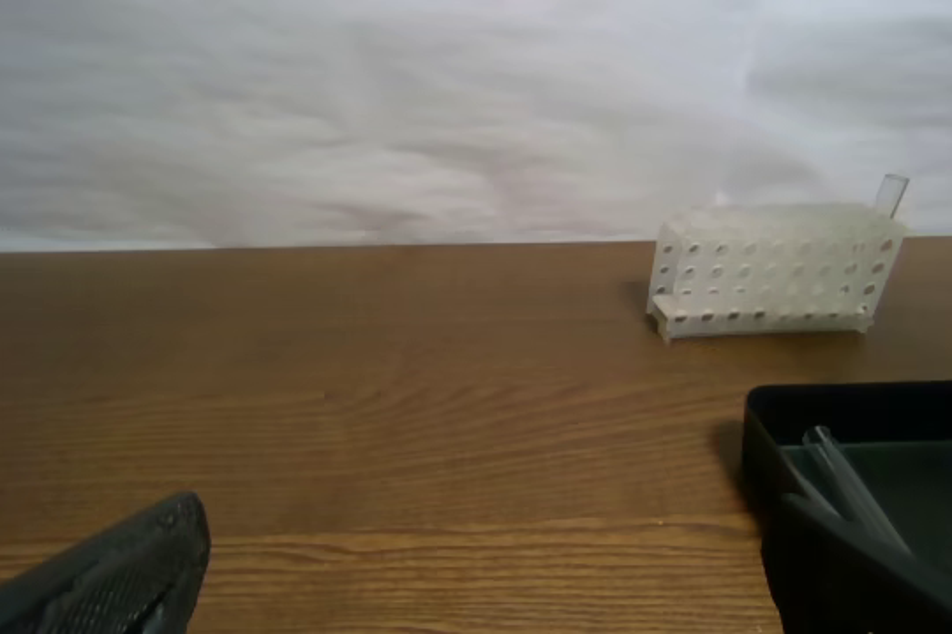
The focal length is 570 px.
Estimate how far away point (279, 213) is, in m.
0.61
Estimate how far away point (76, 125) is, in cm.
55.3
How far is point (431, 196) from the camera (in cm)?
60.5
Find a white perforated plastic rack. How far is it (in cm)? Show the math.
Location: (766, 270)
Endpoints: (654, 263), (895, 252)
Span in the image = √((895 - 654)² + (263 - 252)²) = 241 px
True span ≈ 18.8 cm
Depth = focal length × true span / span in the image = 570 × 18.8 / 241 = 44.5 cm
